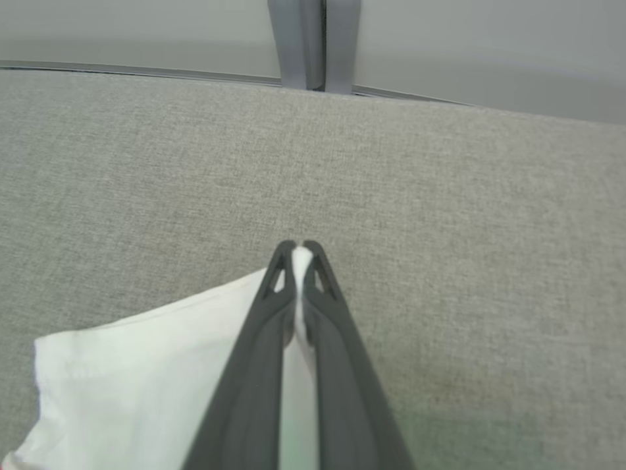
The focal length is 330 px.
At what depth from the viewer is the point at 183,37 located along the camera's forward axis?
443 mm

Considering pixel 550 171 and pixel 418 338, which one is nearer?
pixel 418 338

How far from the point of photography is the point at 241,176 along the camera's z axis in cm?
14.8

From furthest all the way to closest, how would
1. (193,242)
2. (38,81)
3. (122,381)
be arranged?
(38,81), (193,242), (122,381)

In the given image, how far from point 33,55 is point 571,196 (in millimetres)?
750

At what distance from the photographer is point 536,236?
135mm

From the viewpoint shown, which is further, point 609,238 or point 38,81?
point 38,81

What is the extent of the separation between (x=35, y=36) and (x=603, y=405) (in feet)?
2.527

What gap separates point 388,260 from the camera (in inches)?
5.19

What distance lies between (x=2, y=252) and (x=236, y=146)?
0.117 metres

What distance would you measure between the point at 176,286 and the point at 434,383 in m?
0.105

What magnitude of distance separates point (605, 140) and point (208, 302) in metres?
0.202

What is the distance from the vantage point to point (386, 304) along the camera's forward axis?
12.5cm

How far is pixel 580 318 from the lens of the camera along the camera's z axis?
0.403ft

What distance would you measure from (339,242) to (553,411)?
9.7 centimetres

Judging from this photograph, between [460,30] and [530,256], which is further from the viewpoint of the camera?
[460,30]

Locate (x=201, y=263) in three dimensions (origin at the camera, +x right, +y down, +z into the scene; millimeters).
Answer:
(-47, 12, 133)

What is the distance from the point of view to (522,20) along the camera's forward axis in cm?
34.2

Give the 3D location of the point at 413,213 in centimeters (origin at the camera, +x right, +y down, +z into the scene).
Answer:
(4.3, -0.9, 13.9)

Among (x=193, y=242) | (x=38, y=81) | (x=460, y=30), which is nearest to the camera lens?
(x=193, y=242)

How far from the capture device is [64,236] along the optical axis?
13.9 cm

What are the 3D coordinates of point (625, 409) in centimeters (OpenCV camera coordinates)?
(11.1, 6.2, 11.2)

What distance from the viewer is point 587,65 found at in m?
0.378
